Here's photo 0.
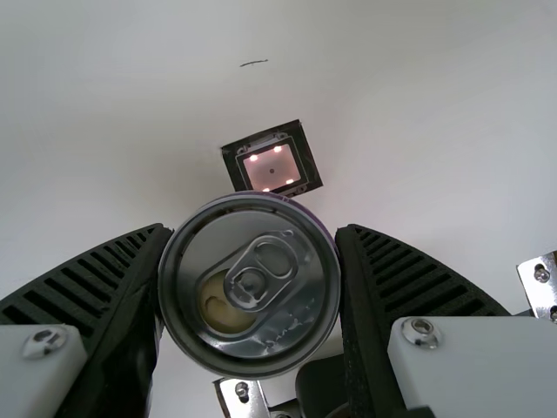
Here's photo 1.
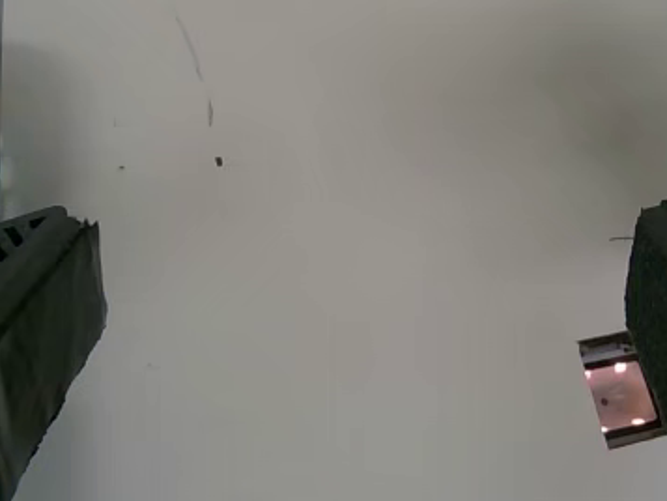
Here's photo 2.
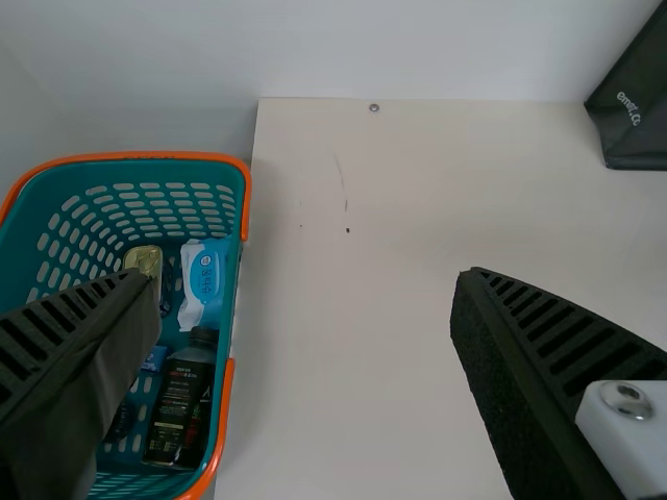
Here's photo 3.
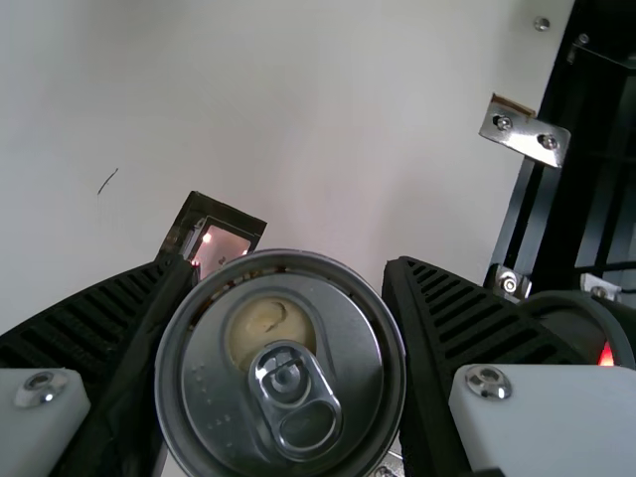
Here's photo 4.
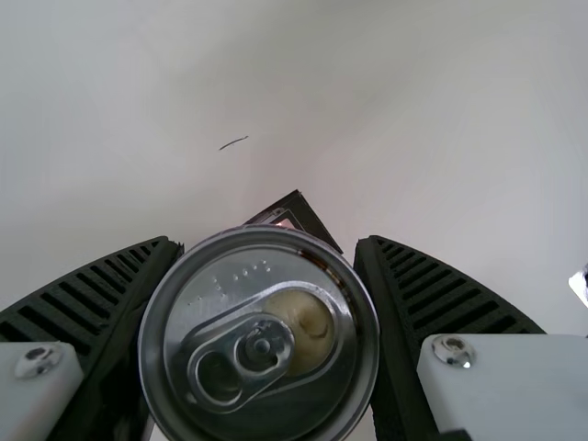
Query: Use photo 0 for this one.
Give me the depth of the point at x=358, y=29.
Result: about 11.0 inches
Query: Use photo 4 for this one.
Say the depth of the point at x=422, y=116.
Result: about 11.2 inches
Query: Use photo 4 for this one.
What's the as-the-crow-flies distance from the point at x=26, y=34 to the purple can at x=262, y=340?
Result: about 12.3 inches
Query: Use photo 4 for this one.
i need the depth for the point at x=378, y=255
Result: about 4.4 inches
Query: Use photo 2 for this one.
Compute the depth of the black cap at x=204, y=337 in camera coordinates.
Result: about 20.8 inches
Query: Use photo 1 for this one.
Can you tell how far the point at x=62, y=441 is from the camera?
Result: about 15.8 inches
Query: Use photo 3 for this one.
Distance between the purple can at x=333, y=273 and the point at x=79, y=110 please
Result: about 10.7 inches
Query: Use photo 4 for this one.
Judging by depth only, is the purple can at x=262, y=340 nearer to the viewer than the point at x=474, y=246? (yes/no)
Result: yes
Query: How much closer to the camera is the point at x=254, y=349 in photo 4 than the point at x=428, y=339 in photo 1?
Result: 13.0 inches
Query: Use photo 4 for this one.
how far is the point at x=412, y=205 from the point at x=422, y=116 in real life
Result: about 2.9 inches
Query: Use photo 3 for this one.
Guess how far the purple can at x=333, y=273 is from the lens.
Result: about 4.0 inches
